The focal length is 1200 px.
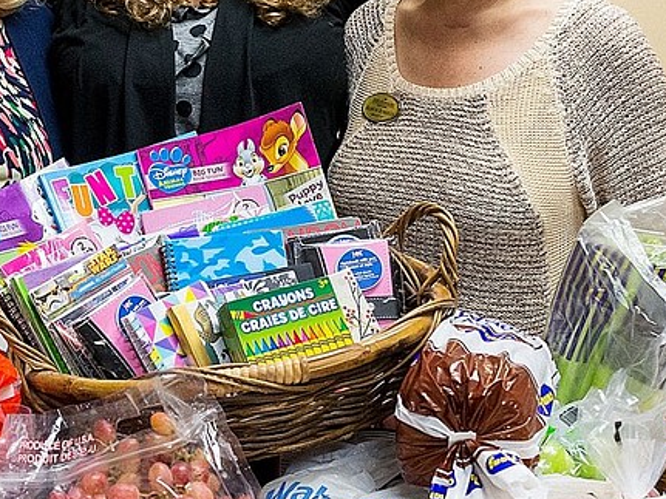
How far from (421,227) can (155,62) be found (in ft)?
1.44

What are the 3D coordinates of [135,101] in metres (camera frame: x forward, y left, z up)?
(1.67, 0.28, 0.21)

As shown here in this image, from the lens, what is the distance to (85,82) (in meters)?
1.67

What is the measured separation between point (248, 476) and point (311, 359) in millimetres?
119

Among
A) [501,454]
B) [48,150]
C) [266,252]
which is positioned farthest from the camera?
[48,150]

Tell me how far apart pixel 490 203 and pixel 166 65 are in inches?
19.3

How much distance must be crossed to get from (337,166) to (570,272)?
1.85ft

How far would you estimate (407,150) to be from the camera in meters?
1.63

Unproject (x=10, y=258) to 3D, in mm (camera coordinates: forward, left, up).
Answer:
(1140, 314, -9)

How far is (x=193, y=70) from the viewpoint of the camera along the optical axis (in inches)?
67.5

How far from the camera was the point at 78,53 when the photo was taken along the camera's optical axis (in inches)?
66.2

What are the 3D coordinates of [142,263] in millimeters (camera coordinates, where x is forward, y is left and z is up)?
(1143, 183, -13)

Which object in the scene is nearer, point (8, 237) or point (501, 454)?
point (501, 454)

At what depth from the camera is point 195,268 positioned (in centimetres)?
114

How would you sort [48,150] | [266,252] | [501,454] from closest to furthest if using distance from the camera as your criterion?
[501,454], [266,252], [48,150]

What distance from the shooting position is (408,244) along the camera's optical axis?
1.58 metres

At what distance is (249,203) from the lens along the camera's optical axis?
4.11ft

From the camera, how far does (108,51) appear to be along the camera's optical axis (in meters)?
1.67

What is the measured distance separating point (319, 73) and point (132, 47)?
269 millimetres

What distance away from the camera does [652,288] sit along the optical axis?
108cm

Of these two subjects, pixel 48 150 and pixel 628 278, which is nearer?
pixel 628 278

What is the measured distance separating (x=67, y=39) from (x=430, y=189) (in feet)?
1.86

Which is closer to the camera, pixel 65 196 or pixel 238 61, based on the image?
pixel 65 196
